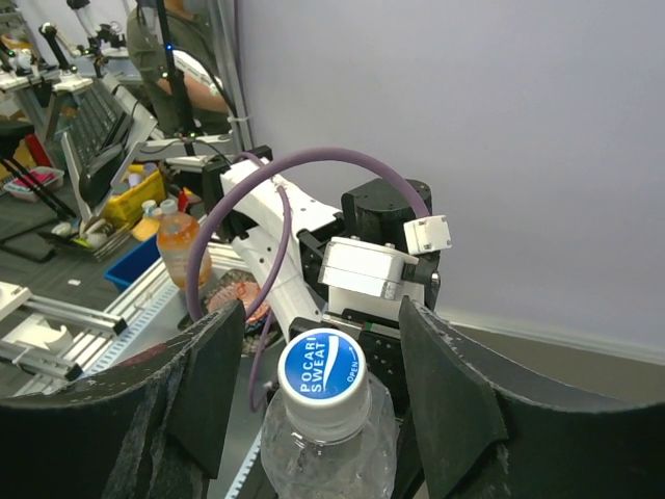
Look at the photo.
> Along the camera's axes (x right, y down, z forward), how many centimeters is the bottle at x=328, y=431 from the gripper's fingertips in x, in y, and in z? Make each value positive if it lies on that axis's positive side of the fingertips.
[0.3, 3.9, -1.4]
